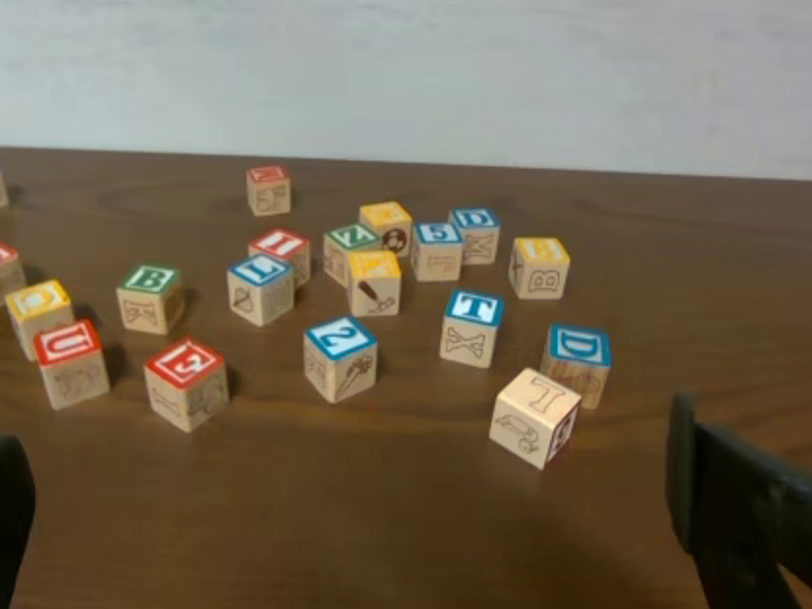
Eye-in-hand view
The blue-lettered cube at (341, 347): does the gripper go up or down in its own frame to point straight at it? down
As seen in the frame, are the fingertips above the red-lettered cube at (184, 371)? no
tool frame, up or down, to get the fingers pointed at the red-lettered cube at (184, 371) down
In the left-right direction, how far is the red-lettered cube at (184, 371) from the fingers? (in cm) left 7.9 cm
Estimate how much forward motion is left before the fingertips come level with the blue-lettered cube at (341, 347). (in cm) 21.0 cm
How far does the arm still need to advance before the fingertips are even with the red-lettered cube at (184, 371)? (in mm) 191 mm
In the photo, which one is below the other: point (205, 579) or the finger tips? point (205, 579)
